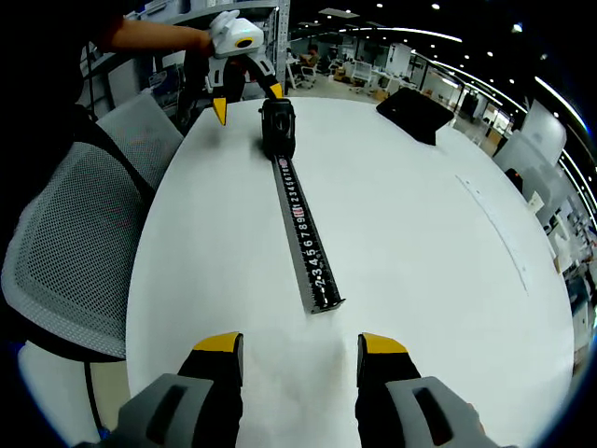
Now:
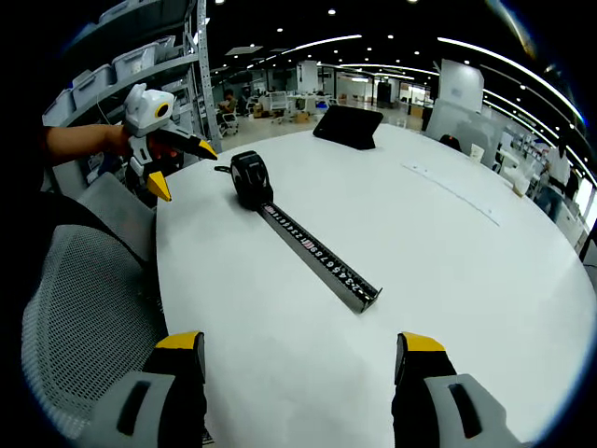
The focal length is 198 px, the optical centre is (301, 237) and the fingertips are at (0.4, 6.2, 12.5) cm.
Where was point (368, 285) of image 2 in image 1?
[334, 287]
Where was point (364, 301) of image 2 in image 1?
[319, 303]
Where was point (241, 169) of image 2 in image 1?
[268, 113]
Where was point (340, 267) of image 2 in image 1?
[316, 251]
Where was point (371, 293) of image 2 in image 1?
[333, 298]
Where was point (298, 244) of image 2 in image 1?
[287, 208]
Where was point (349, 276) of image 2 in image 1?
[320, 266]
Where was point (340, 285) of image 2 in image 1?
[304, 272]
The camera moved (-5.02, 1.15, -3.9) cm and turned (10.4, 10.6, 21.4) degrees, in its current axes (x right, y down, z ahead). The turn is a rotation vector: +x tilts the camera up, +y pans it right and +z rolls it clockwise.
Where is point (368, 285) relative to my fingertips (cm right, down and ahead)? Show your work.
In image 1: (334, 287)
Lens distortion: small
Corrected for the turn = (334, 287) rotated by (-10.4, -10.6, -21.4) degrees = (322, 315)
Parallax in x = 322 - 368 = -46 px
Pixels from centre = 322 - 301 = 21 px
Depth = (focal length * move right - pixels from centre * move ahead) / parallax = (198 * (-5.02) - 21 * (-3.9)) / (-46) = (-993.96 - (-81.9)) / (-46) = -912.06 / (-46) = 19.8 cm
Right of the camera: about 7.2 cm
Down from the camera: about 5.2 cm
From the fingertips = (right, down, depth) - fingertips = (7.2, 5.2, 19.8) - (0.4, 6.2, 12.5) = (6.8, -1.0, 7.3) cm
Between the fingers? no
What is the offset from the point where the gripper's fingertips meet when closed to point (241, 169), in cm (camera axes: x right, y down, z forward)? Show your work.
In image 1: (268, 113)
Lens distortion: too large to triangulate
Depth by eye: about 28.6 cm
Right of the camera: about -9.4 cm
Down from the camera: about -10.6 cm
From the fingertips = (right, down, depth) - fingertips = (-9.4, -10.6, 28.6) - (0.4, 6.2, 12.5) = (-9.8, -16.8, 16.1) cm
Between the fingers? no
